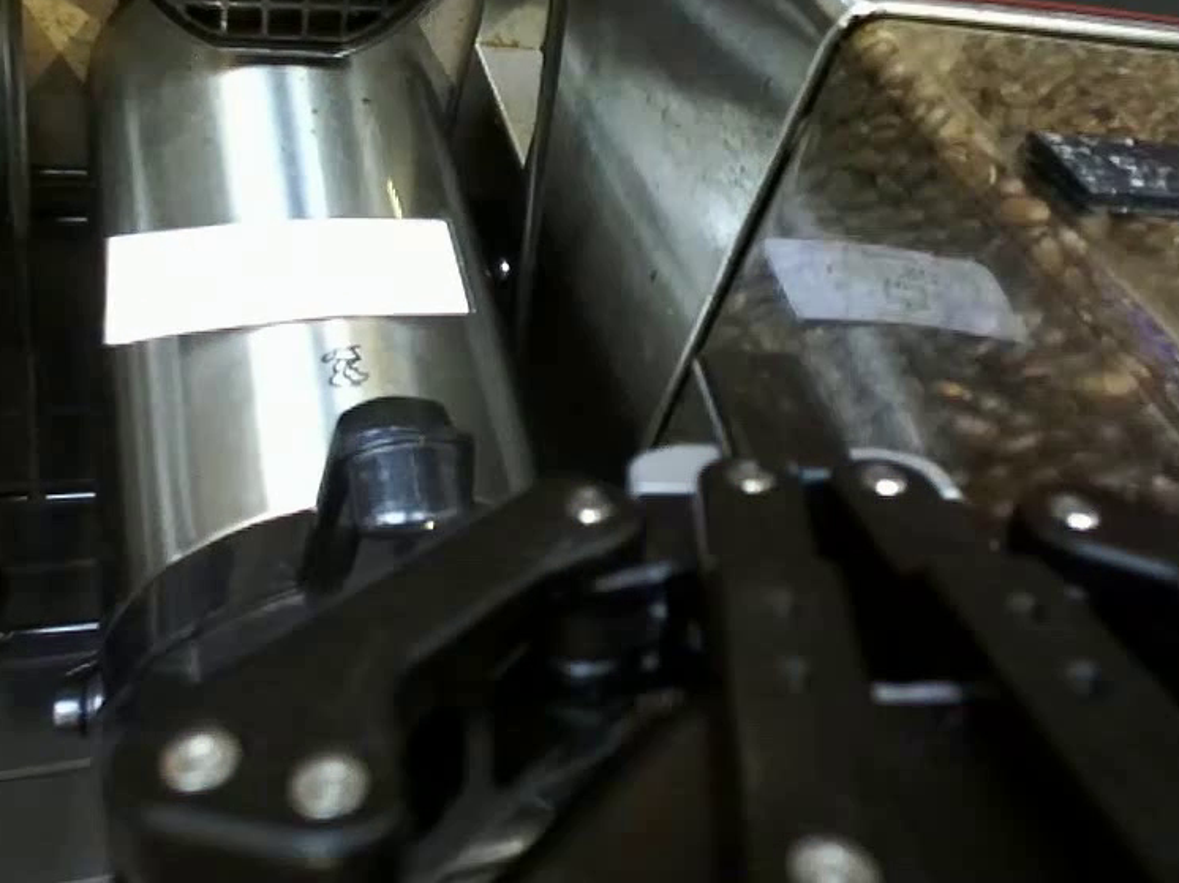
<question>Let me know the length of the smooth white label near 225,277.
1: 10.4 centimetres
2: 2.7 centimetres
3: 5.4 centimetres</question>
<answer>1</answer>
